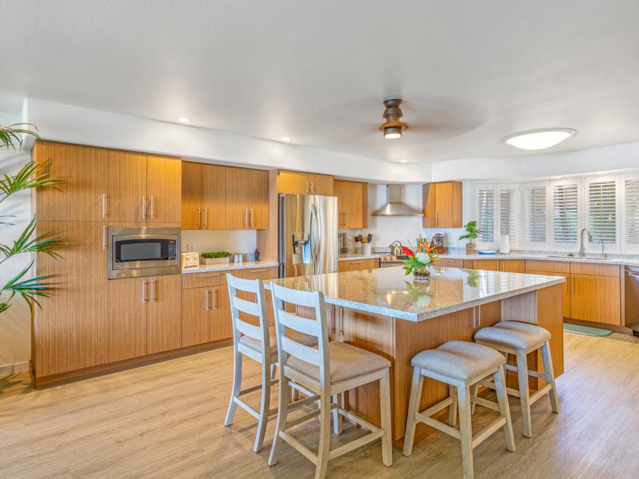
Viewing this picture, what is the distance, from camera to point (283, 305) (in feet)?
7.09

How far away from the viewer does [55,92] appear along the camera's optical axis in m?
2.86

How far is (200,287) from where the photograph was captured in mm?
3918

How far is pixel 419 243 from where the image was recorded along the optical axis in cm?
298

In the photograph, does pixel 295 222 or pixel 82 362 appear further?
pixel 295 222

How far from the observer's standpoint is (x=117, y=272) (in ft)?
11.2

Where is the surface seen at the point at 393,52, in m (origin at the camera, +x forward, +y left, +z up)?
(2.28, -0.45, 1.14)

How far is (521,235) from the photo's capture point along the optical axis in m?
6.18

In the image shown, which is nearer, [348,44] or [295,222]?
[348,44]

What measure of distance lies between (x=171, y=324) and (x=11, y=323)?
1390 mm

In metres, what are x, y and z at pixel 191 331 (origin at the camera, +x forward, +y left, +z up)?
(3.85, 1.34, -0.96)

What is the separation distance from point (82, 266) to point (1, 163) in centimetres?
123

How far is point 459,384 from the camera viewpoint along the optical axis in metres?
1.90

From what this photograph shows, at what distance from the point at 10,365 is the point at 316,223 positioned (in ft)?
11.3

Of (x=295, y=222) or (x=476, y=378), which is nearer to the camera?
(x=476, y=378)

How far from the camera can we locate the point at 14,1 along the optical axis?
1.77 metres

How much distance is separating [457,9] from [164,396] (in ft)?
10.5

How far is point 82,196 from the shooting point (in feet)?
10.6

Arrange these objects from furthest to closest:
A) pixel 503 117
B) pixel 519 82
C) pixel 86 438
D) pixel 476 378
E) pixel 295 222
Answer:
1. pixel 295 222
2. pixel 503 117
3. pixel 519 82
4. pixel 86 438
5. pixel 476 378

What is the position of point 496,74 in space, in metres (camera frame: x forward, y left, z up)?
(2.62, -1.22, 1.14)

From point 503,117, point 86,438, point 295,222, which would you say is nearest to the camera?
point 86,438

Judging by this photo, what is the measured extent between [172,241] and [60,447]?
6.43 ft

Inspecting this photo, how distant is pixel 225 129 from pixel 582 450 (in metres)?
3.89
